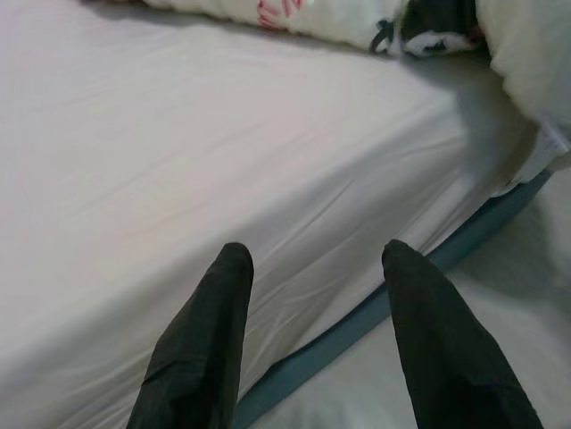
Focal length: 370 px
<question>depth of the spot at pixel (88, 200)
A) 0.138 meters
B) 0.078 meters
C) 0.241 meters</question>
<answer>C</answer>
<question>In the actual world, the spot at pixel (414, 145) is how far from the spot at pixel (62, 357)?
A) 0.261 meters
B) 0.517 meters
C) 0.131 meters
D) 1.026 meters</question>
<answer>A</answer>
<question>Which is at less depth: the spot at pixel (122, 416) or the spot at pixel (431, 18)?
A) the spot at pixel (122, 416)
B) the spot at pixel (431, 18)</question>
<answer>A</answer>
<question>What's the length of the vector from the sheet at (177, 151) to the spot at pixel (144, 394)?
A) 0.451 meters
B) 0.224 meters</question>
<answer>B</answer>
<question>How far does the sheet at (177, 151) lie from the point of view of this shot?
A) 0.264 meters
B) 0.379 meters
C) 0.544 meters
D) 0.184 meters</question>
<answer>A</answer>
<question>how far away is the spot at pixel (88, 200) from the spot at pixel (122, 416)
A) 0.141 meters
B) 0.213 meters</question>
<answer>A</answer>
